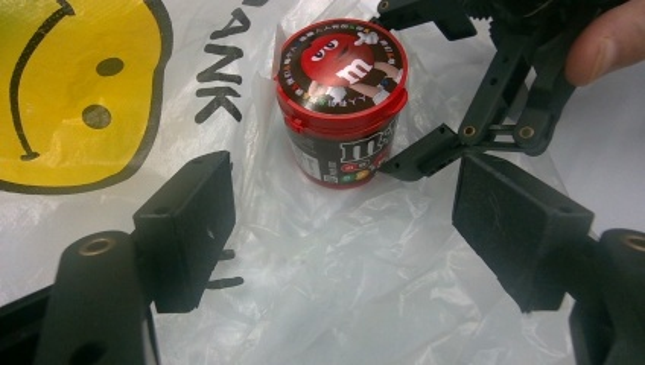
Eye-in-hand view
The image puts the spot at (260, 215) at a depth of 18.6 centimetres.
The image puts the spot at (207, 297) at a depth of 17.0 centimetres.
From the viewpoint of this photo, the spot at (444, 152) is 16.5 centimetres away.
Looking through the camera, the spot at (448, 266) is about 18.3 centimetres away.
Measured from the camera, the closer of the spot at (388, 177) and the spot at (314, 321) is the spot at (314, 321).
